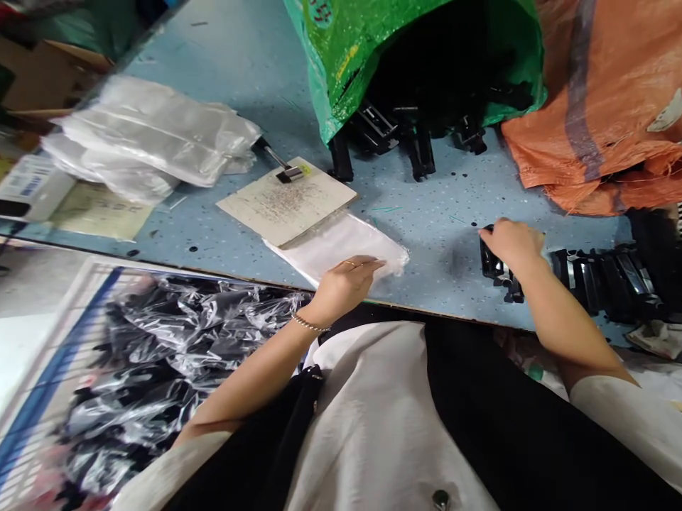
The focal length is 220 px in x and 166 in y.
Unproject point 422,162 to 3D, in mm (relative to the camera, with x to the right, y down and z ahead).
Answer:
(158, -241, 414)

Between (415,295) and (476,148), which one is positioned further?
(476,148)

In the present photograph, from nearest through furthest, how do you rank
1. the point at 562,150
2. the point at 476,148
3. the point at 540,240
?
1. the point at 540,240
2. the point at 562,150
3. the point at 476,148

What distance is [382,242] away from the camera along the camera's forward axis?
1.339 ft

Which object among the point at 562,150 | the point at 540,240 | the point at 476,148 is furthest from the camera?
the point at 476,148

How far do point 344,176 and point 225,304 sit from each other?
56.1 centimetres

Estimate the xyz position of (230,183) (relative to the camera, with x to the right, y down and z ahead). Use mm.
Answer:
(-197, -180, 495)

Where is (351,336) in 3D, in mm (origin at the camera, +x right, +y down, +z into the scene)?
(23, 217, 465)

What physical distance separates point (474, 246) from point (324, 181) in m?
0.33

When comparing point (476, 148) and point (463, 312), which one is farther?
point (476, 148)

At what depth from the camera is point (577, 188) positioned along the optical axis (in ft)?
1.15

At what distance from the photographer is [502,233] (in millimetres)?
307

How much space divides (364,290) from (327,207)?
8.49 inches

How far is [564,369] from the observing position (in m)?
0.24

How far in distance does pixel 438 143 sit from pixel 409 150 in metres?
0.09

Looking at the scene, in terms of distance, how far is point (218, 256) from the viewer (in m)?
0.47

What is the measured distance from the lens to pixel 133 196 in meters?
0.49

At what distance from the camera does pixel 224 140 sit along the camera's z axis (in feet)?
1.48

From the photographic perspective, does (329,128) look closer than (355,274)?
No

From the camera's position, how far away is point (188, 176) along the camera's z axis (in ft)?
1.48

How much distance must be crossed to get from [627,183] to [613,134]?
0.22 meters

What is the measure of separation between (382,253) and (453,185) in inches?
9.91

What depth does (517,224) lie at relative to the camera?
29.8 centimetres
